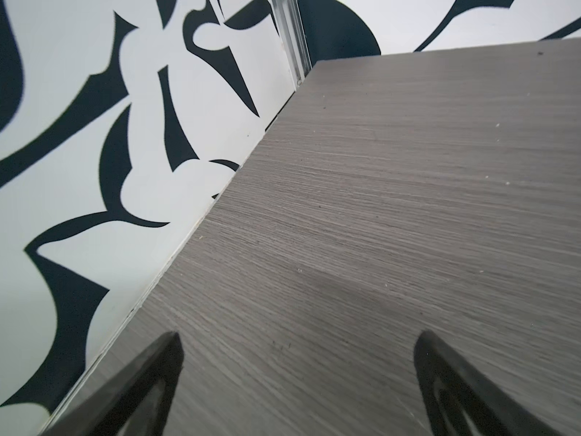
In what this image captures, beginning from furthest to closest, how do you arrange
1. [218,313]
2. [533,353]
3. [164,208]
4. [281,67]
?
1. [281,67]
2. [164,208]
3. [218,313]
4. [533,353]

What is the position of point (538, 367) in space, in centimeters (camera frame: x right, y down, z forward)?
(13.9, 7.8, 13.7)

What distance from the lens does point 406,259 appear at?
19.4 centimetres

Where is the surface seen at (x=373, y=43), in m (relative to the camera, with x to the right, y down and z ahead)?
(0.144, -0.283, 0.410)

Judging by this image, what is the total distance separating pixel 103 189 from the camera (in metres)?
0.267

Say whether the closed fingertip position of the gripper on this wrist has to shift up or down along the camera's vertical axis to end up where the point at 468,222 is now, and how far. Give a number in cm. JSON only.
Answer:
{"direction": "up", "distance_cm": 4.4}

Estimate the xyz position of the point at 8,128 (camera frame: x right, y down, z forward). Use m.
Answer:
(-0.235, -0.070, 0.204)

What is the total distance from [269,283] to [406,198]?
0.146 m

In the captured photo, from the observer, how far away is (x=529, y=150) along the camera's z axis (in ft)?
0.698

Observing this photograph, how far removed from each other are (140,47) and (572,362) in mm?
431

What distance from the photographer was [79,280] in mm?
266

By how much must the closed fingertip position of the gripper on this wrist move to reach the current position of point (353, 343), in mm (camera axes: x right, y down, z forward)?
(43, 35, 77)

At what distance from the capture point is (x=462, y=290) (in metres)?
0.170

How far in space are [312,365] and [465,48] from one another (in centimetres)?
42.2

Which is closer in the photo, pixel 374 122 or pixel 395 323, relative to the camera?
pixel 395 323

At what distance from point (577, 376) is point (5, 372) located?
17.02 inches

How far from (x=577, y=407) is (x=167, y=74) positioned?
0.429m

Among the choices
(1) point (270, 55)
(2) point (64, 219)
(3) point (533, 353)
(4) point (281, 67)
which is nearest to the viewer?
(3) point (533, 353)

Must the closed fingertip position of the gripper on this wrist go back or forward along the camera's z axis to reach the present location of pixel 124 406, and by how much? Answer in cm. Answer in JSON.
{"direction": "back", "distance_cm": 2.6}

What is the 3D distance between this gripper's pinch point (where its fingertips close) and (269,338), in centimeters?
10.7

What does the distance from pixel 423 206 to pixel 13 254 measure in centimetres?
36.7

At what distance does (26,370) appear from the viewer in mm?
247

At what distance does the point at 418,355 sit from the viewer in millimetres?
97

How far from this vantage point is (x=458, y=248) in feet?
0.609

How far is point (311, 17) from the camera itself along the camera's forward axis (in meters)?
0.428

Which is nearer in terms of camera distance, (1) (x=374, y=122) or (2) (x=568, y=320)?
(2) (x=568, y=320)
